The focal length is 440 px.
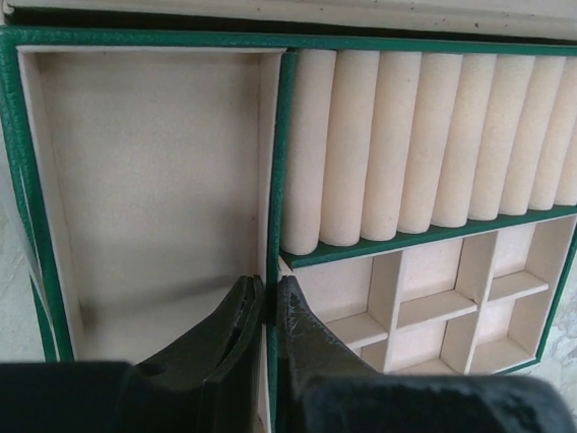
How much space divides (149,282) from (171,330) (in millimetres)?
22

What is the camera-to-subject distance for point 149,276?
0.462 ft

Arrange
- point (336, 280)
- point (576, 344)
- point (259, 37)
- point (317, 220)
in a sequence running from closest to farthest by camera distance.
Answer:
point (259, 37) < point (317, 220) < point (336, 280) < point (576, 344)

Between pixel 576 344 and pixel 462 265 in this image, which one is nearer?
pixel 462 265

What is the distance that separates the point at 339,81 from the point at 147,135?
5.7cm

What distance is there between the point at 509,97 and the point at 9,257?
197mm

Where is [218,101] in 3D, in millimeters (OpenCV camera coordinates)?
(-20, -34, 127)

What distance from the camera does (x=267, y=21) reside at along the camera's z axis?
0.129m

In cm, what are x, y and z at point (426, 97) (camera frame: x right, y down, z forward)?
(4.3, -3.7, 13.5)

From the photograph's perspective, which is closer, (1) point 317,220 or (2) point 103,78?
(2) point 103,78

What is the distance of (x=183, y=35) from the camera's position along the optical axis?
0.105 meters

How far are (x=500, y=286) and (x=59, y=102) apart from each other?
0.183m

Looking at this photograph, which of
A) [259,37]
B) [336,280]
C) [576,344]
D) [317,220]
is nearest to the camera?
[259,37]

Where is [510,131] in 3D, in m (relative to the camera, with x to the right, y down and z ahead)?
(0.078, -0.030, 0.151)

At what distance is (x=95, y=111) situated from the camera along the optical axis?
0.117 meters

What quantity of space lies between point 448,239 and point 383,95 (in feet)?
0.193

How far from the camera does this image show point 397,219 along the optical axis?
14.9cm

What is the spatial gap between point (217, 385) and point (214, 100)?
8.5cm

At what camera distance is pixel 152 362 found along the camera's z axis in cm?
7.7

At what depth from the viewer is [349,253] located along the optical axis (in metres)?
0.143

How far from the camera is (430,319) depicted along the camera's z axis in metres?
0.177

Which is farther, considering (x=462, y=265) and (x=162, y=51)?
(x=462, y=265)

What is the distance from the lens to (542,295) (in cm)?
19.8
